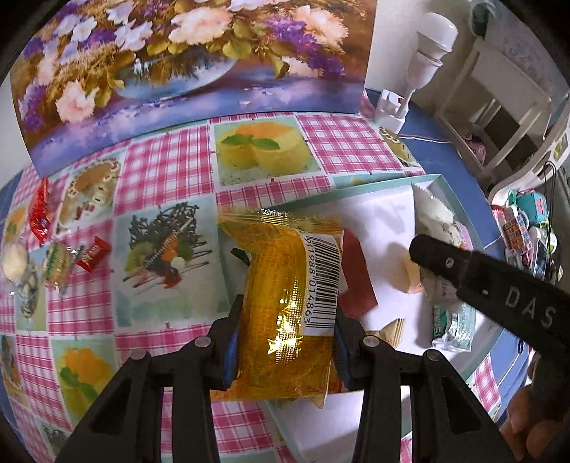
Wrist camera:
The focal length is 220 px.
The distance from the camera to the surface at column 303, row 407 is 140 millimeters.
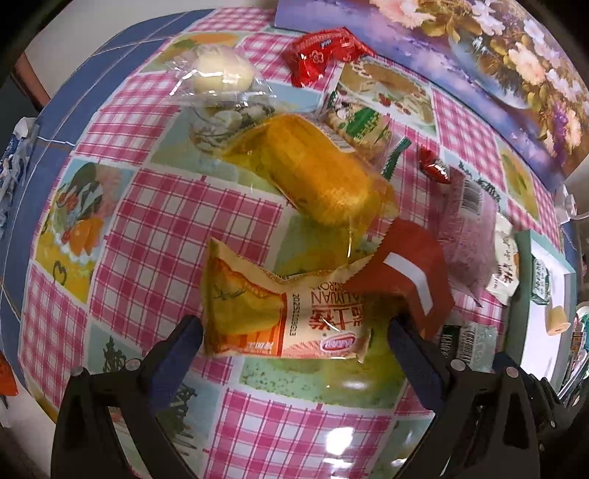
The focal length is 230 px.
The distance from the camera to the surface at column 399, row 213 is 153 millimeters.
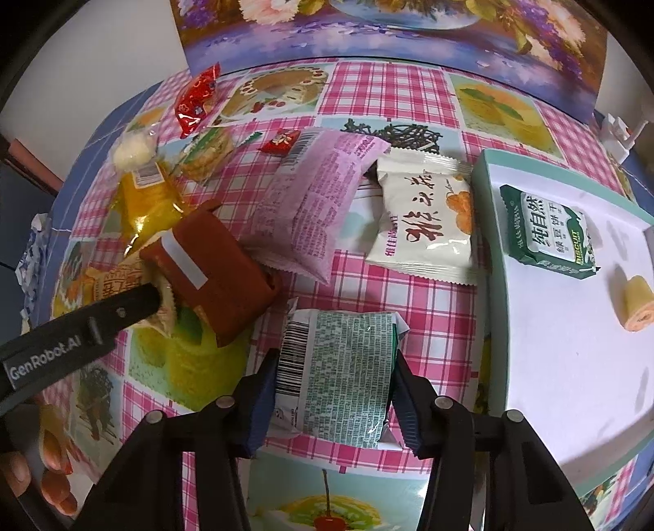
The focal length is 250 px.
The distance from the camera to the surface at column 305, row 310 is 112 millimeters.
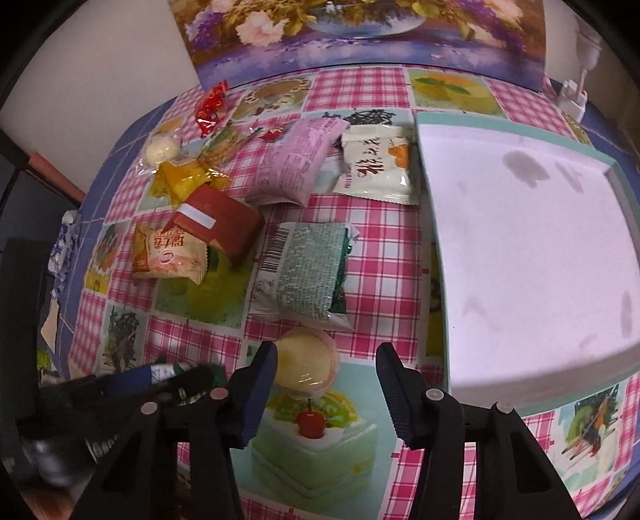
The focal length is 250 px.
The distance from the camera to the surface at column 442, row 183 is 166 millimeters.
